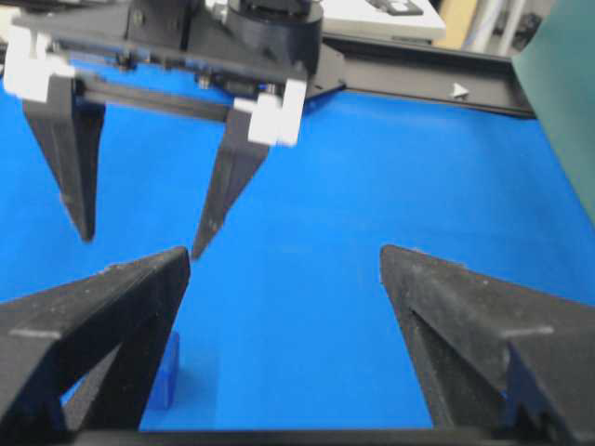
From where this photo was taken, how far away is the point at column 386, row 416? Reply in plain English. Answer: The depth is 44.1 centimetres.
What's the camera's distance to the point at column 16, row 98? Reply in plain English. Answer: 65.5 centimetres, roughly.
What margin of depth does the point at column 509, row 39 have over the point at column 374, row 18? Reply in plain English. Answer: Close to 93.8 centimetres.
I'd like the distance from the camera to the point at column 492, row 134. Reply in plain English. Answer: Around 74.4 centimetres.
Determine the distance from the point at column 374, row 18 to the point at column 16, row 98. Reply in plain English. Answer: ~65.3 centimetres
